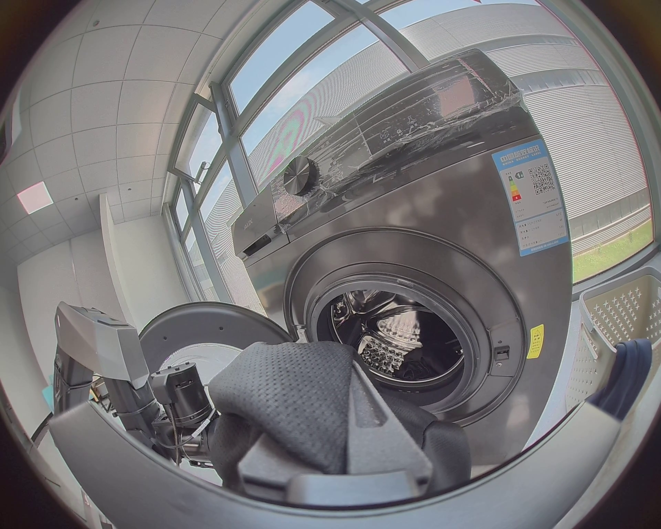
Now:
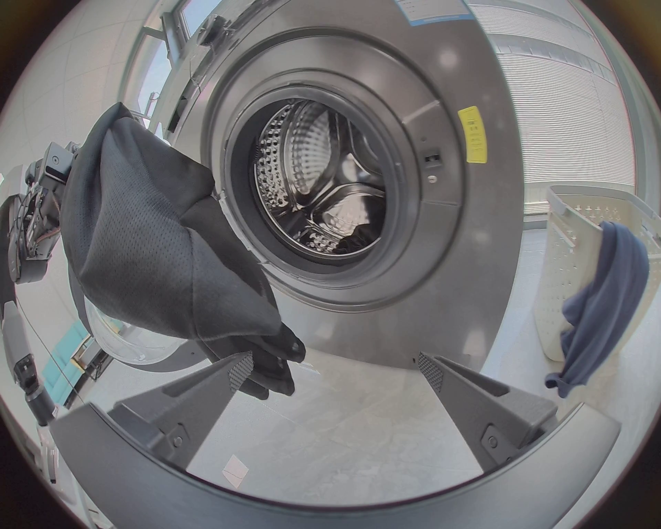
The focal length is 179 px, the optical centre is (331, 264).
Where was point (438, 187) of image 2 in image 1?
[501, 368]
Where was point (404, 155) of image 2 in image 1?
[483, 350]
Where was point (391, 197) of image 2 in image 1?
[467, 372]
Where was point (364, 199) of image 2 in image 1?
[418, 317]
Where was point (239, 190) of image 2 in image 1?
[321, 328]
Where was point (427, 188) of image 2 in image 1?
[493, 368]
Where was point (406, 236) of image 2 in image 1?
[471, 393]
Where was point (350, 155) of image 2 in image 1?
hidden
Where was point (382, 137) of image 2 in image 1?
[470, 340]
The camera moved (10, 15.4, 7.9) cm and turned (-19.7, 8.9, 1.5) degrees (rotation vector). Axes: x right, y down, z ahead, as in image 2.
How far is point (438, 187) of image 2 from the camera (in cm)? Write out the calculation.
Match in image 1: (501, 368)
Lens distortion: too large to triangulate
Depth ≈ 16.6 cm
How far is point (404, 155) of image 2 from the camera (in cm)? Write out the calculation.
Match in image 1: (483, 350)
Lens distortion: too large to triangulate
Depth ≈ 16.2 cm
